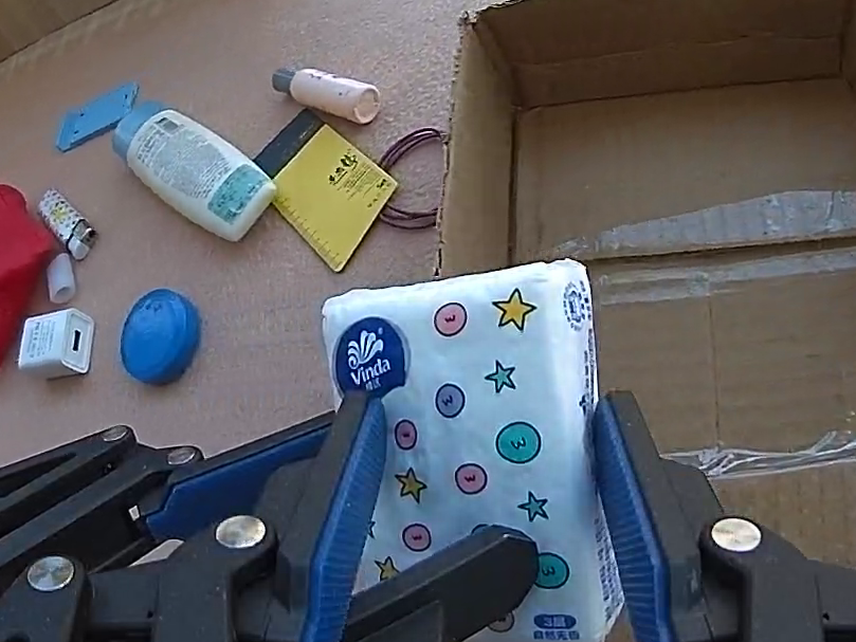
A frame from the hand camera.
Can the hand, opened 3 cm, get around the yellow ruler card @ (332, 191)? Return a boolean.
false
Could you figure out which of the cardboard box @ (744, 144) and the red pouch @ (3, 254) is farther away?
red pouch
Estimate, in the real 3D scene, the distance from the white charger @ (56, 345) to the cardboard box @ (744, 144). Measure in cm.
36.4
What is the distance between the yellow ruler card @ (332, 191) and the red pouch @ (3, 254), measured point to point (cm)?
24.1
